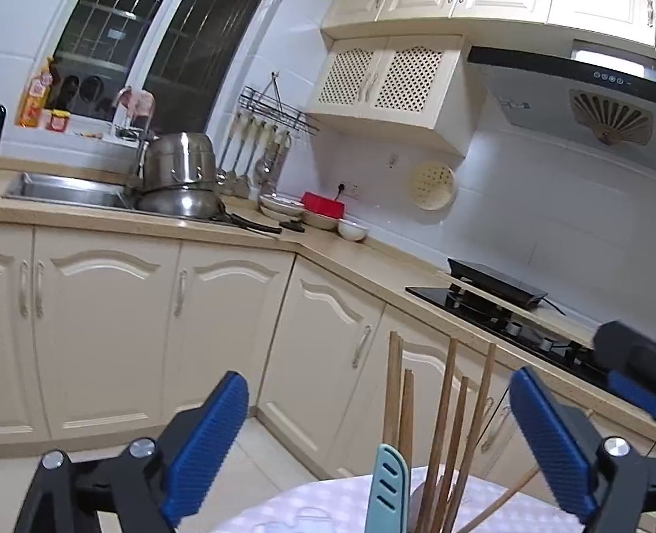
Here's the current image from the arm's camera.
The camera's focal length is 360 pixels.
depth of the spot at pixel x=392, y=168 1.675 metres.
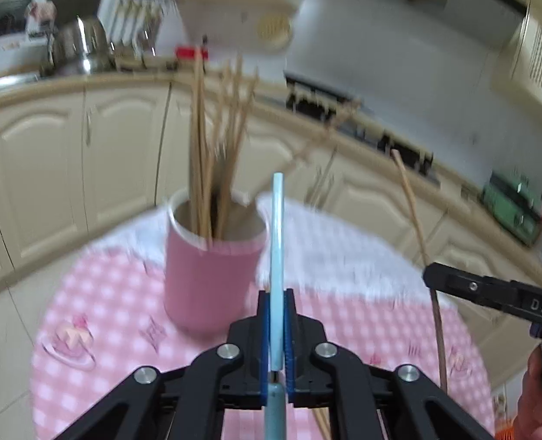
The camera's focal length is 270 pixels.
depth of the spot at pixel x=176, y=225 0.178 metres.
